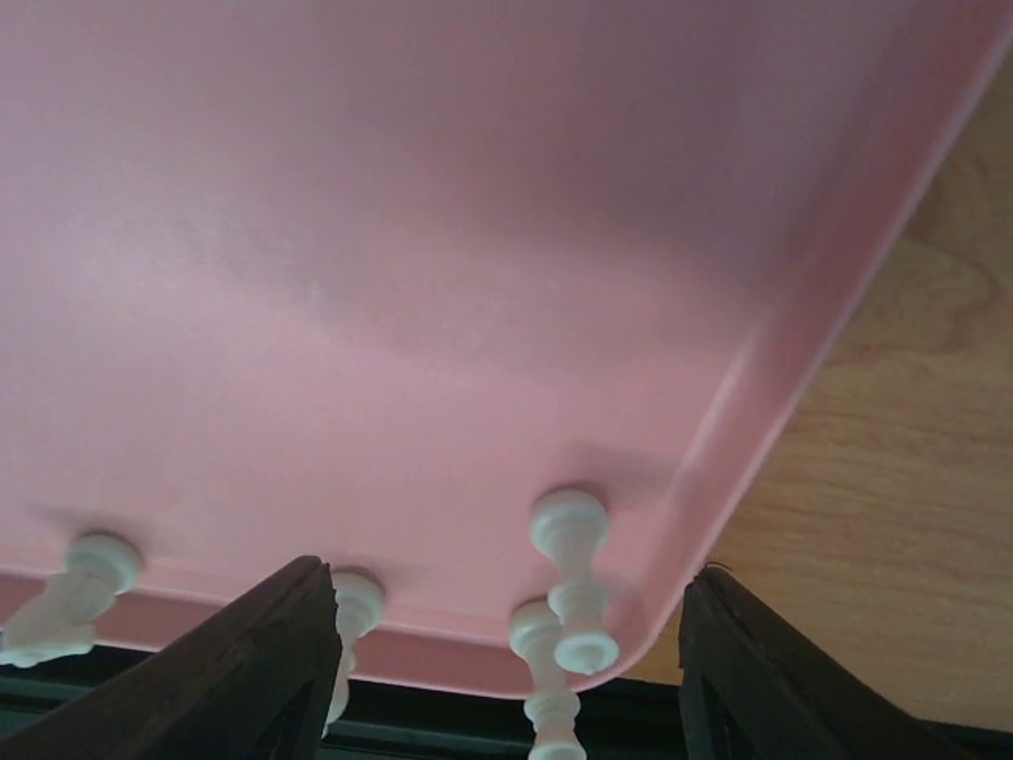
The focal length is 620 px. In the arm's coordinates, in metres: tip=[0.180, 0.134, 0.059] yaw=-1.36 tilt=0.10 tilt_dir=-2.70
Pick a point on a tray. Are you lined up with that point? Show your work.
Tray: at (368, 273)
Where the gripper would land: (511, 419)
Error right in the picture ≈ -0.028 m
Error up in the picture ≈ 0.034 m
Picture right, in the arm's axes = (cos(yaw), sin(yaw)) = (cos(-1.36), sin(-1.36)) = (0.209, -0.978)
Picture up, in the arm's axes = (-sin(yaw), cos(yaw)) = (0.978, 0.209)
Move = error right × picture right + error up × picture up = -0.028 × (0.209, -0.978) + 0.034 × (0.978, 0.209) = (0.027, 0.034) m
Target = tip + move = (0.180, 0.134) + (0.027, 0.034) = (0.207, 0.168) m
Length of the move = √(0.027² + 0.034²) = 0.043 m
Lined up (within 0.02 m)? 0.043 ≥ 0.02, so no
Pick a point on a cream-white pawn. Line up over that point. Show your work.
Cream-white pawn: at (572, 523)
Where the gripper would land: (511, 419)
Error right in the picture ≈ 0.014 m
Error up in the picture ≈ -0.025 m
Picture right, in the arm's axes = (cos(yaw), sin(yaw)) = (cos(-1.36), sin(-1.36)) = (0.209, -0.978)
Picture up, in the arm's axes = (-sin(yaw), cos(yaw)) = (0.978, 0.209)
Move = error right × picture right + error up × picture up = 0.014 × (0.209, -0.978) + (-0.025) × (0.978, 0.209) = (-0.022, -0.019) m
Target = tip + move = (0.180, 0.134) + (-0.022, -0.019) = (0.158, 0.115) m
Length of the move = √((-0.022)² + (-0.019)²) = 0.029 m
Lined up already (within 0.02 m)? 0.029 ≥ 0.02, so no
